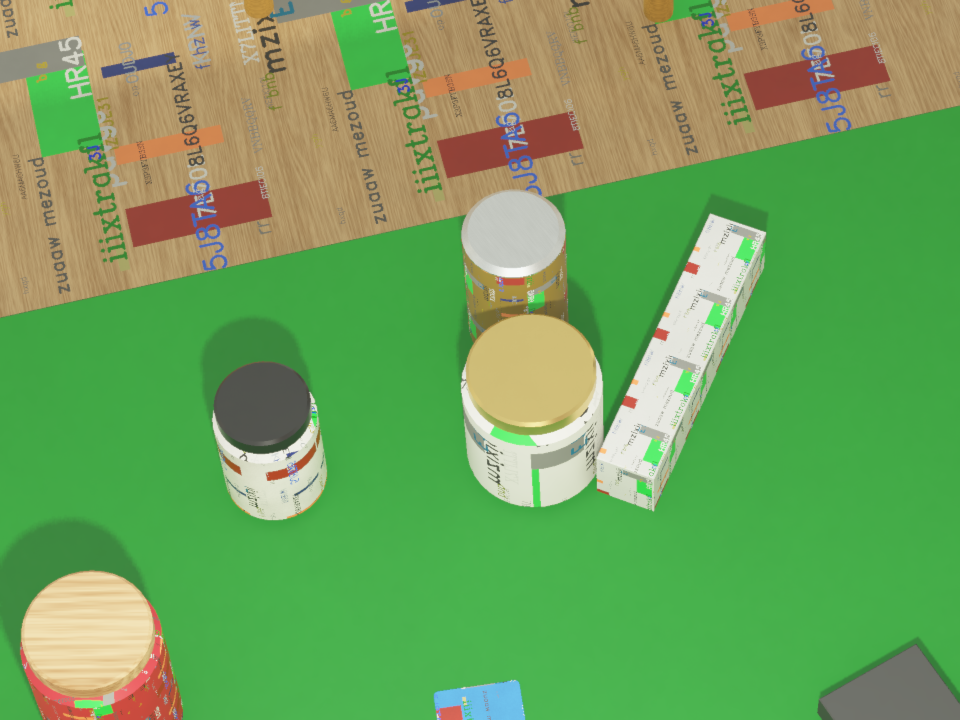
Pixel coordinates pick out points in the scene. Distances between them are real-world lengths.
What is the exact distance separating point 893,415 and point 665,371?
0.511ft

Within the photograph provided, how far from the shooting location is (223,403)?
207.1 cm

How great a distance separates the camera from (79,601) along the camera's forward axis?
197.3cm

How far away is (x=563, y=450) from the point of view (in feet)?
6.82

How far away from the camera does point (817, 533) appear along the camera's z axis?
212.4 cm

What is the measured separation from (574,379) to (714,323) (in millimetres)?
133

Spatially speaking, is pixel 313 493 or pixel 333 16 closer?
pixel 313 493

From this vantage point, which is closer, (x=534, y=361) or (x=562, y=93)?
(x=534, y=361)

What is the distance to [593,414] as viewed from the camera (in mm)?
2075

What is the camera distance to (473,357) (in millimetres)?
2075

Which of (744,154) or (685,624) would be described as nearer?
(685,624)

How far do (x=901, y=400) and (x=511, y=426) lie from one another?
281mm

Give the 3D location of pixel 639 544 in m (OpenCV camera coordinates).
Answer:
(0.102, 0.118, 2.125)

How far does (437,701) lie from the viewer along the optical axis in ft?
6.81

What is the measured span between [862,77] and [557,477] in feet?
3.58

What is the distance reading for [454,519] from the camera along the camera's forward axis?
7.019 ft

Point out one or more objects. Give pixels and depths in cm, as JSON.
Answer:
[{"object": "box", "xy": [680, 362], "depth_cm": 213.9}, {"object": "can", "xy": [513, 259], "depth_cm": 209.3}]

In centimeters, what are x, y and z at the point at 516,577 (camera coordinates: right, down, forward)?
(2.3, 13.9, 211.7)
